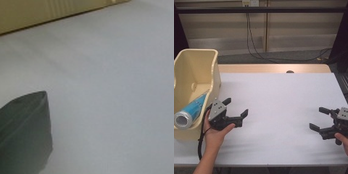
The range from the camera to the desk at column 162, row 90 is 278 mm.
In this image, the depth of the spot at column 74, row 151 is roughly 233 mm.
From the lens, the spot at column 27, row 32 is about 480 mm away.
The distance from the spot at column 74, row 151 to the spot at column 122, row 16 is 317 mm.
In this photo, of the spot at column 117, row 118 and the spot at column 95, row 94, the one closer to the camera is the spot at column 117, row 118.
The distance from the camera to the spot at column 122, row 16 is 480 mm.
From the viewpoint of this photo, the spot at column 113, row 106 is 272 mm away.
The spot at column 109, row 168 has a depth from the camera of 210 mm.
